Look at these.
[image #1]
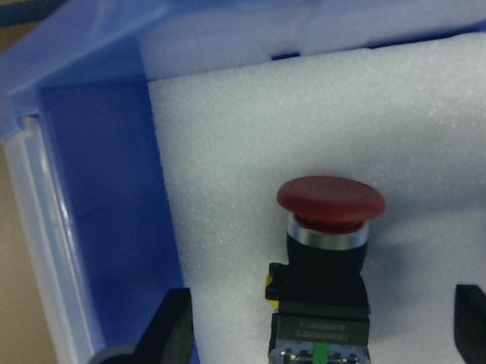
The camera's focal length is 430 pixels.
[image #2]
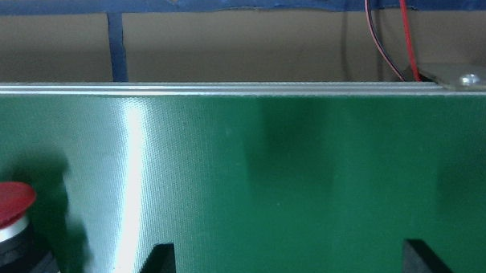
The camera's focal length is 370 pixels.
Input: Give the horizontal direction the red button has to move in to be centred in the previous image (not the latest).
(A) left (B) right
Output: A
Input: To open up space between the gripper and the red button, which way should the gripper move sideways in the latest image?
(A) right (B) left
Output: A
